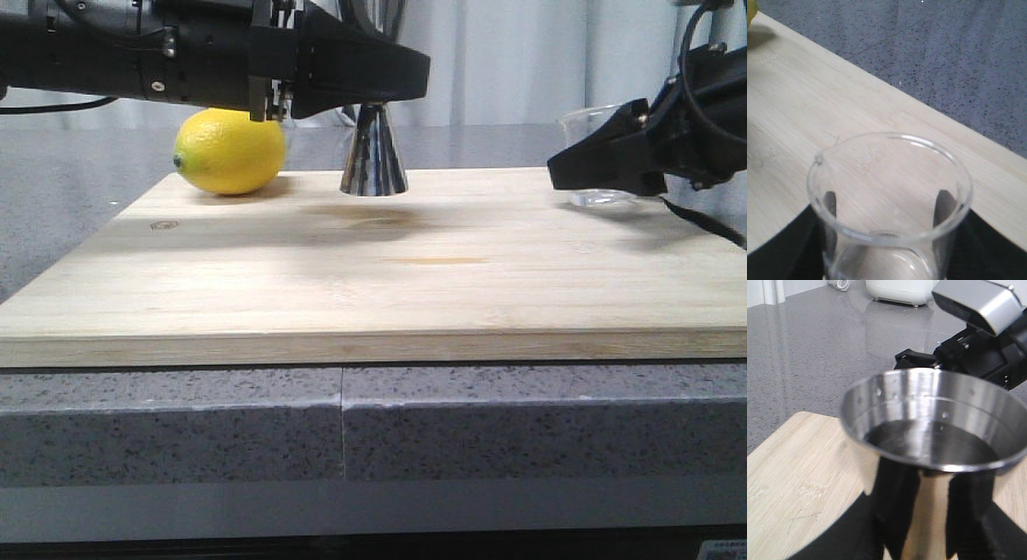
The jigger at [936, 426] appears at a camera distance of 104mm.
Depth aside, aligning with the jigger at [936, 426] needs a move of 5mm right and 29mm up.
